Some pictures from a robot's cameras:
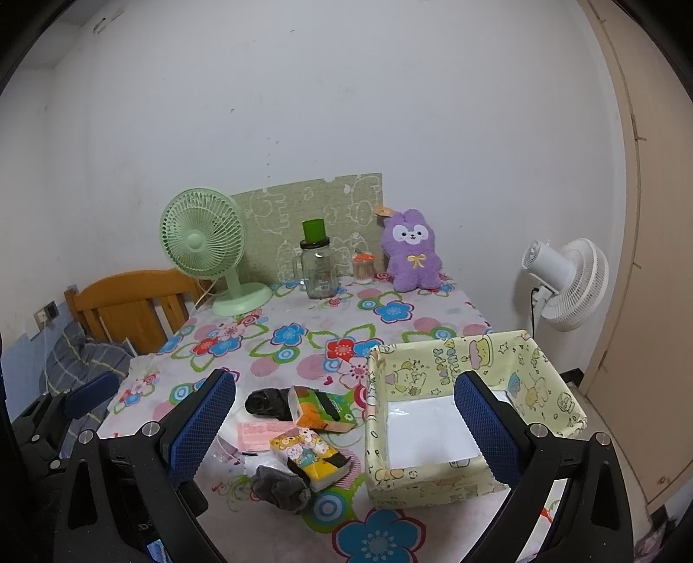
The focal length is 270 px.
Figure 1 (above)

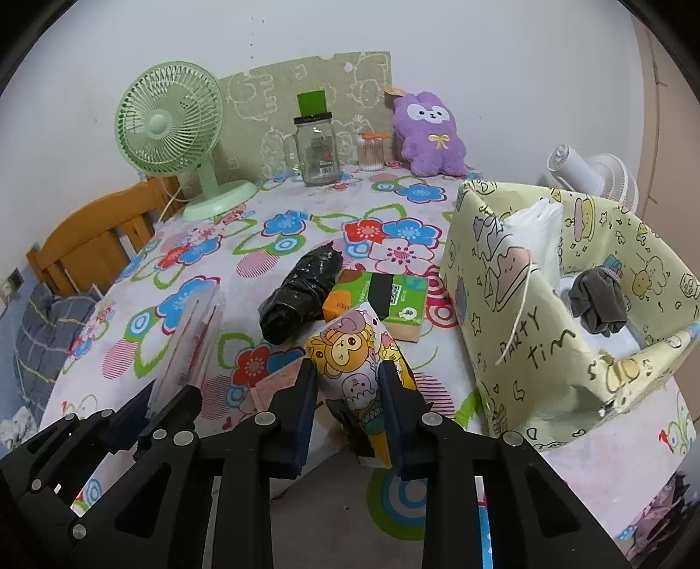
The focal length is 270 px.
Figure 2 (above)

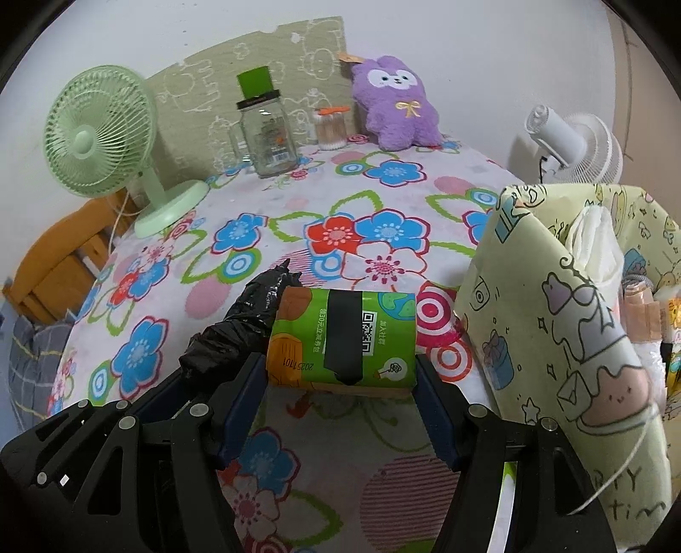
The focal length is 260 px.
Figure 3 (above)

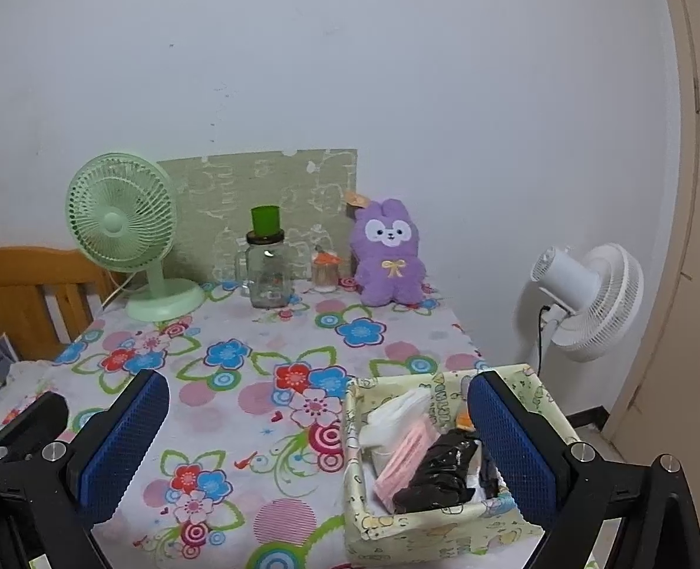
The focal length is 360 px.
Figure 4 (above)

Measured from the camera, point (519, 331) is 94 cm away.
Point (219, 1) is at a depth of 55 cm.
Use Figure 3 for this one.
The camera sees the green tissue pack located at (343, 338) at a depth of 12 cm.
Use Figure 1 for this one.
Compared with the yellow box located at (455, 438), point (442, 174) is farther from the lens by 39 cm.
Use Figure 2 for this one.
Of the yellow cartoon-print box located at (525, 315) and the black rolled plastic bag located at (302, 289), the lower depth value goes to the yellow cartoon-print box.
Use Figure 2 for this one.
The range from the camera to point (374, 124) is 52 cm.
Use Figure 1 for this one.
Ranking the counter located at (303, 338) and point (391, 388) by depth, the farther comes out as the counter located at (303, 338).
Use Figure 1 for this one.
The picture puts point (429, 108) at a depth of 57 cm.
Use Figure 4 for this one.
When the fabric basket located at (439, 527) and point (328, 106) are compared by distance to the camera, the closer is the fabric basket located at (439, 527).
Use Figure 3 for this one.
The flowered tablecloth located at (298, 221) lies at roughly 28 cm from the camera.
